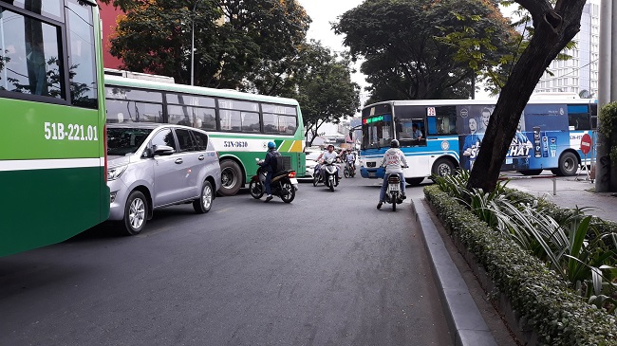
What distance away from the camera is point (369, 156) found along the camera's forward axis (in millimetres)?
19172

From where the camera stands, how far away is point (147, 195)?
8438 millimetres

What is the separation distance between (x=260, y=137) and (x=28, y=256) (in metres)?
10.3

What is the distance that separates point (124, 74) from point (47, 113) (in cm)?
879

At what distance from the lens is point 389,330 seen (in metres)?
4.01

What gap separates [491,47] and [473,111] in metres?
11.6

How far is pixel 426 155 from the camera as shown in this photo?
61.2ft

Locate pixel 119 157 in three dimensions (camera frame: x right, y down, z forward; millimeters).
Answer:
(-2932, -235, 8031)

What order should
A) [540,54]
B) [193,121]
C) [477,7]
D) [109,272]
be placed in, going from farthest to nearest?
[477,7]
[193,121]
[540,54]
[109,272]

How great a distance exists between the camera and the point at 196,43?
2134cm

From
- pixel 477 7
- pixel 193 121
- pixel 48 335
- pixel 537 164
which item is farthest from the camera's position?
pixel 477 7

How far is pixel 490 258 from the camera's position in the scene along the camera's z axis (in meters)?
4.18

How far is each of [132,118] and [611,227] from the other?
1056cm

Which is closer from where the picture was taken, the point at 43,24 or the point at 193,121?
the point at 43,24

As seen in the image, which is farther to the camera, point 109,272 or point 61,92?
point 109,272

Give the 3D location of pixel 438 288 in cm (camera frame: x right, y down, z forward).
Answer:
(127, 113, 508)

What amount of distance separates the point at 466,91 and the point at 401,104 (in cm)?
2341

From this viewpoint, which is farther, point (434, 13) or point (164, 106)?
point (434, 13)

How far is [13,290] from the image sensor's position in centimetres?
493

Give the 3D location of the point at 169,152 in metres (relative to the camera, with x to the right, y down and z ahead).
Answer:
(-2.30, -0.35, 8.59)

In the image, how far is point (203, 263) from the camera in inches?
243

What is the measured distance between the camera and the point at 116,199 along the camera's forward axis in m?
7.55

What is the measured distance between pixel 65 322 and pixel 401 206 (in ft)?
31.6
